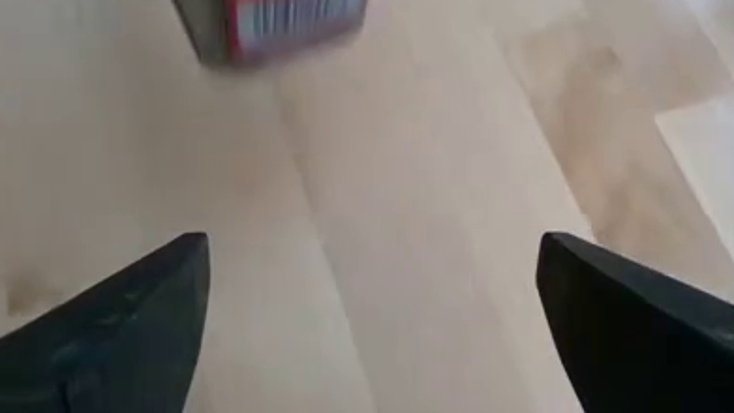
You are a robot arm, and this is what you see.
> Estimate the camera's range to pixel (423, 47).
0.235 m
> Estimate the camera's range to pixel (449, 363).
0.197 m
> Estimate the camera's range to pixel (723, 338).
0.073 m
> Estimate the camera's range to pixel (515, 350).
0.203 m
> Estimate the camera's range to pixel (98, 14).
0.210 m
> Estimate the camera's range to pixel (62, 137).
0.192 m
